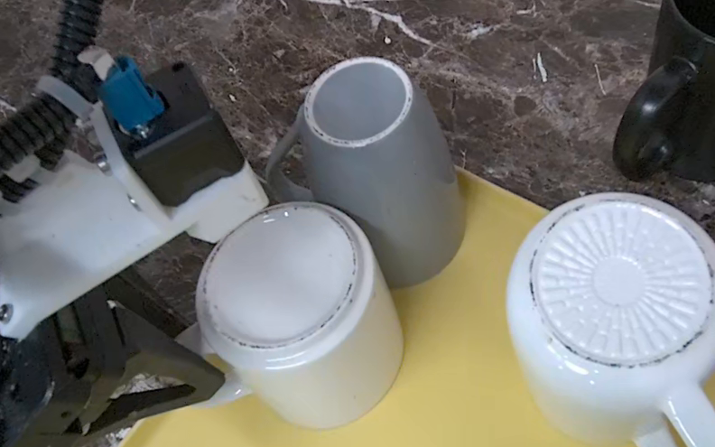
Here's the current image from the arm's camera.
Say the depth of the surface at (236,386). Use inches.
The depth is 12.1 in.
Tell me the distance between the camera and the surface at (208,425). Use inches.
Roughly 13.4 in.
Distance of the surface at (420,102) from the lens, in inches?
Close to 11.6 in.
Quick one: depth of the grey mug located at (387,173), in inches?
Approximately 11.4 in.
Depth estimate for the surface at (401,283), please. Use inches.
Looks like 13.7 in.
